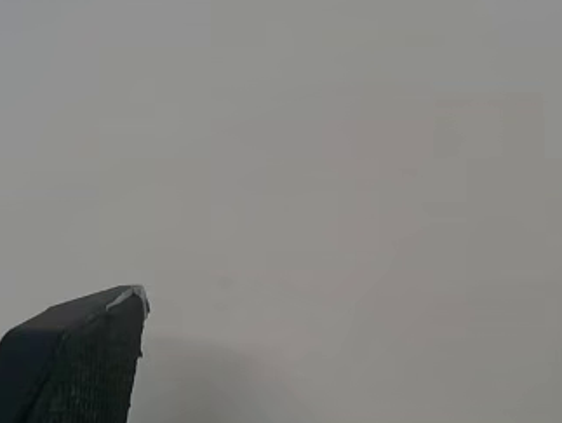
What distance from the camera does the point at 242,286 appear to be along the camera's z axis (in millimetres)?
124

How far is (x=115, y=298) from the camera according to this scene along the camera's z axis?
94mm

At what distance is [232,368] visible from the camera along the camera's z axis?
11.2 cm

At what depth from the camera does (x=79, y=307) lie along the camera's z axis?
0.296 ft

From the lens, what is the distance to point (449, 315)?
111mm

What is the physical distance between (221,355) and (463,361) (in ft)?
0.129

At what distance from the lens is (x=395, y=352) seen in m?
0.108

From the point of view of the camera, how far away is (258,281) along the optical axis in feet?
0.409

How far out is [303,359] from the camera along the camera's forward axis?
0.111 meters

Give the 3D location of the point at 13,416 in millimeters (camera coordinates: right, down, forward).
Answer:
(-25, 19, 65)

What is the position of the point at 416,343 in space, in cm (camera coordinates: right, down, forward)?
(2.2, 2.1, 10.9)

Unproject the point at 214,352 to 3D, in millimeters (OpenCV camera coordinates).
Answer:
(-11, 23, 114)

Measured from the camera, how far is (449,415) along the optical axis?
9.9 cm
